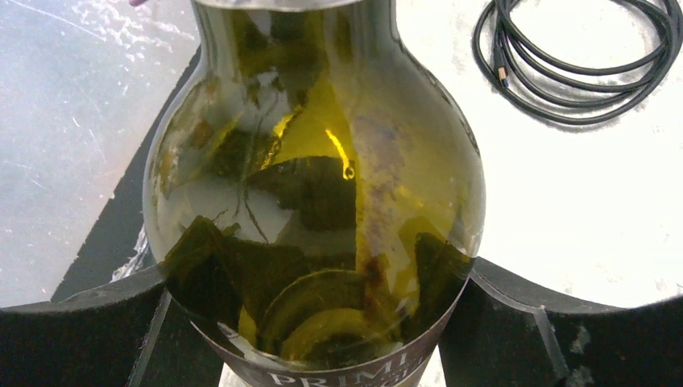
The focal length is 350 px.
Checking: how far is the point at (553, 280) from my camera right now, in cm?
24.9 centimetres
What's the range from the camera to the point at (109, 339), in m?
0.063 metres
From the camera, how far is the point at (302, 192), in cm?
6.3 centimetres
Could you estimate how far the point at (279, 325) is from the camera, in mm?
68 millimetres
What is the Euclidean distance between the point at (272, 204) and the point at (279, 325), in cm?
2.5 centimetres
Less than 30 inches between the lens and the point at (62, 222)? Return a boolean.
true
